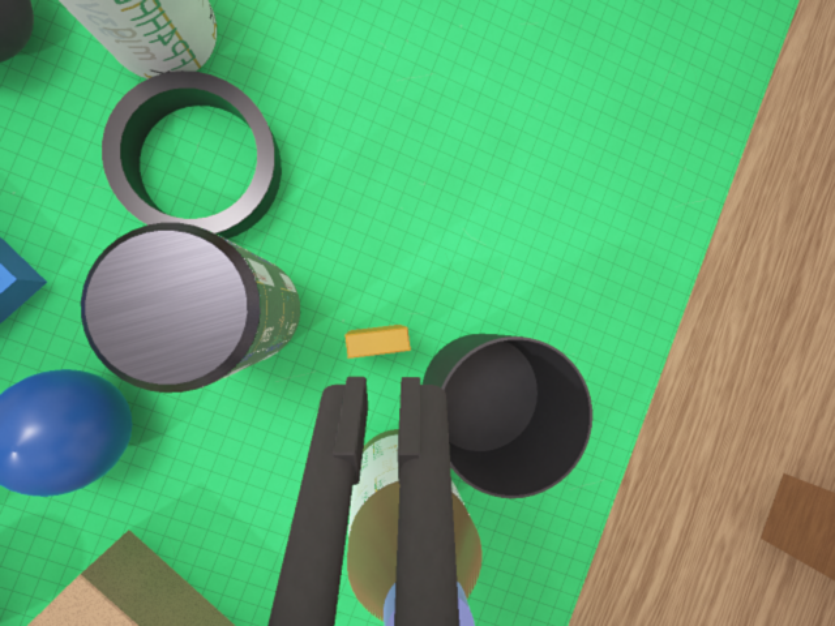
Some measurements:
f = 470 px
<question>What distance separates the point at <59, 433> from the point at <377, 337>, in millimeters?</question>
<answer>162</answer>
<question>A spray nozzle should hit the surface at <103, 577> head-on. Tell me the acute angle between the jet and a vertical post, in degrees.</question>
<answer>90</answer>
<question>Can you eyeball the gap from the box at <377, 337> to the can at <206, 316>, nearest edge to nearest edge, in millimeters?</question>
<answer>32</answer>
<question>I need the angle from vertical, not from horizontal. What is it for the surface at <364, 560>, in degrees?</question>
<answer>28</answer>
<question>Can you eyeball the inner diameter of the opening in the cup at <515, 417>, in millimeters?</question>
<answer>80</answer>
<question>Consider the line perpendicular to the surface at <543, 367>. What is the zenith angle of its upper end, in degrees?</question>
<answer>88</answer>
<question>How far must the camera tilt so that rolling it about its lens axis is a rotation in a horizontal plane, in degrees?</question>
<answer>6</answer>
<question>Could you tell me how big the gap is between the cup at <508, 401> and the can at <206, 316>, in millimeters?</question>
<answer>86</answer>
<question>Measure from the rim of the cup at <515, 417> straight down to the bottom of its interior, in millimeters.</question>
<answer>71</answer>
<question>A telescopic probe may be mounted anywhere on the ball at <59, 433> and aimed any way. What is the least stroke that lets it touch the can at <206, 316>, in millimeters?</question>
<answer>46</answer>
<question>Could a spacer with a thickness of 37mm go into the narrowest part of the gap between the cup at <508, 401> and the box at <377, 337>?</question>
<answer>no</answer>
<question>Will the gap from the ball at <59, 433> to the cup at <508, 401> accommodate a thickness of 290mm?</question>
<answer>no</answer>
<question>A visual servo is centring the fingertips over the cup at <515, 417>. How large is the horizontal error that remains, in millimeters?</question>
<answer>77</answer>
